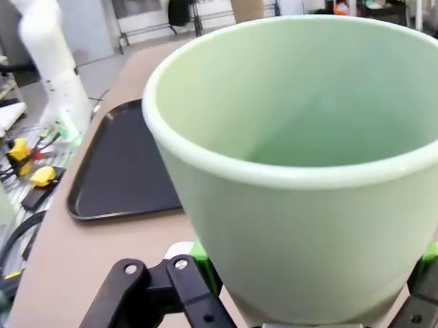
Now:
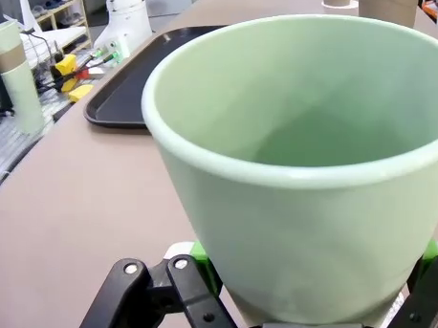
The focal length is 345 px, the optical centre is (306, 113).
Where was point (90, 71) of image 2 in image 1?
[42, 151]
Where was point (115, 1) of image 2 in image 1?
[51, 81]
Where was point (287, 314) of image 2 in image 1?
moved
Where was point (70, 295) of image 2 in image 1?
out of view
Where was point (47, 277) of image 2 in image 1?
out of view
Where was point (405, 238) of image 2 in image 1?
on the gripper
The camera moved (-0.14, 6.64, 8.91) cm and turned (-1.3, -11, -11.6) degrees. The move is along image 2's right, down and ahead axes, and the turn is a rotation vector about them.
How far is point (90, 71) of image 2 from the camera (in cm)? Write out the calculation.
In image 1: (42, 151)
Lens distortion: too large to triangulate
Estimated depth ≈ 79.3 cm
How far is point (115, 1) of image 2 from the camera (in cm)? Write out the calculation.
In image 1: (51, 81)
Lens distortion: too large to triangulate
Estimated depth ≈ 78.2 cm
